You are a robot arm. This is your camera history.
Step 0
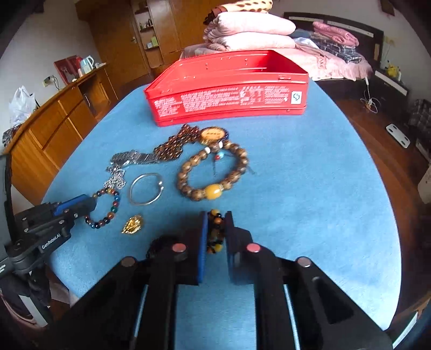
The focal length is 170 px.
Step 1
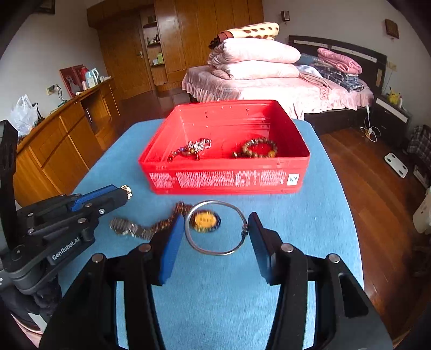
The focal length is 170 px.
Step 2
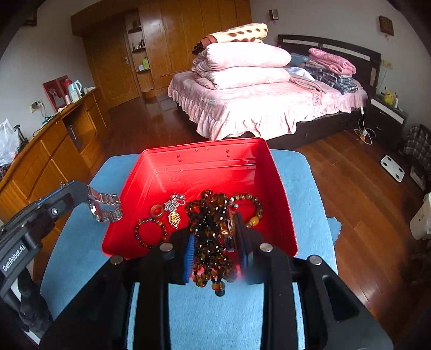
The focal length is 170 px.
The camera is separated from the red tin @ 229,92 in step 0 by 20.5 centimeters.
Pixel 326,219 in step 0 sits 11.9 centimeters from the camera.
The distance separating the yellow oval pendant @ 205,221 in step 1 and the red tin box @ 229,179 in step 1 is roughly 6.5 centimeters.
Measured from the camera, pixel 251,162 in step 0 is 17.4 centimeters away.
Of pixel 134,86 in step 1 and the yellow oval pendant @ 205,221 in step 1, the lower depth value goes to the yellow oval pendant @ 205,221 in step 1.
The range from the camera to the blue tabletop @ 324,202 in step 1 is 21.5 centimeters.
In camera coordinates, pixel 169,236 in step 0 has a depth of 13.3 centimeters.
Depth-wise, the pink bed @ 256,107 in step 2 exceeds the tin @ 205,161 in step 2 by 49.0 centimeters.
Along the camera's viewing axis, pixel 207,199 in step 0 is 15.5 centimeters out.
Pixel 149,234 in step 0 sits 14.0 centimeters from the camera.
